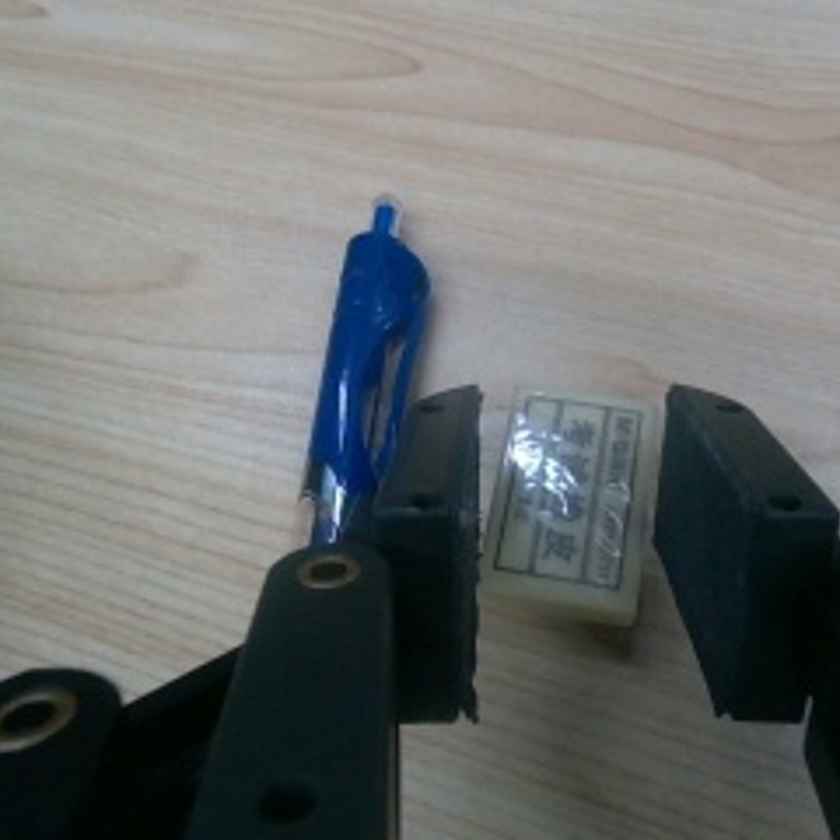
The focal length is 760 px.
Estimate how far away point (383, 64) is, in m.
0.167
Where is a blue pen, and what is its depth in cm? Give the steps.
Pixel: (386, 285)
Edge pixels: (326, 367), (409, 384)
Apparent size = √((409 - 326)² + (384 - 367)²) = 85 px
Physical size ≈ 1.4 cm
Depth = focal length × physical size / apparent size = 760 × 1.4 / 85 = 12.5 cm
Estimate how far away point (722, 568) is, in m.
0.077
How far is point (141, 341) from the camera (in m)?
0.142
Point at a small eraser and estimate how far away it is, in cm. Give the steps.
Pixel: (565, 551)
Edge pixels: (553, 613), (596, 397)
Apparent size = √((596 - 553)² + (613 - 397)²) = 220 px
Physical size ≈ 3.2 cm
Depth = focal length × physical size / apparent size = 760 × 3.2 / 220 = 11.1 cm
